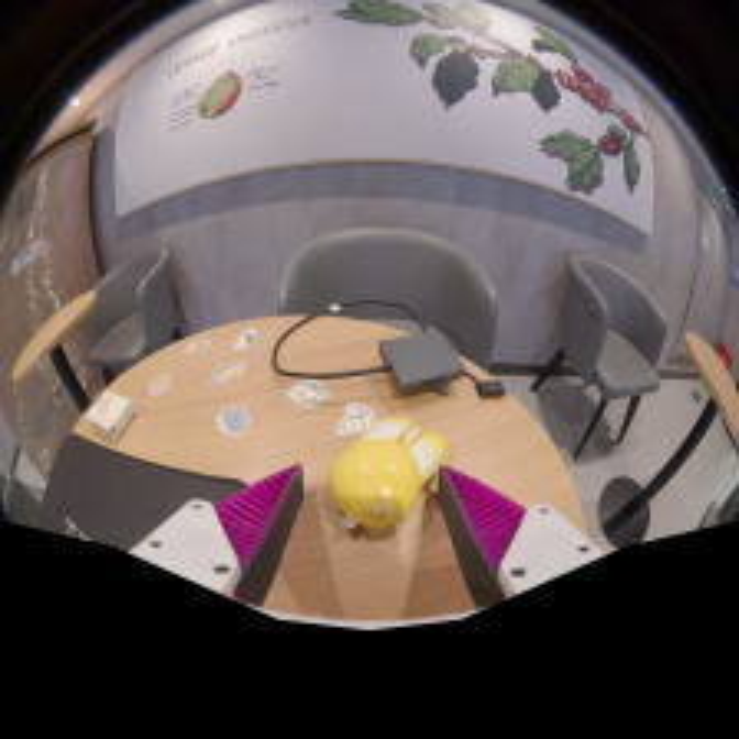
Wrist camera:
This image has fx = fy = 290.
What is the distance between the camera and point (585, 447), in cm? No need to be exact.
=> 109 cm
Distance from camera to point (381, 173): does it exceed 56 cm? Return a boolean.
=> true
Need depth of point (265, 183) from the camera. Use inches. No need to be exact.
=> 39 in
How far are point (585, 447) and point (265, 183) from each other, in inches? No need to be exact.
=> 76 in
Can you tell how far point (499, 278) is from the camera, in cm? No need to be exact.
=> 121 cm
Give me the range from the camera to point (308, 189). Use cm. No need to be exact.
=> 101 cm
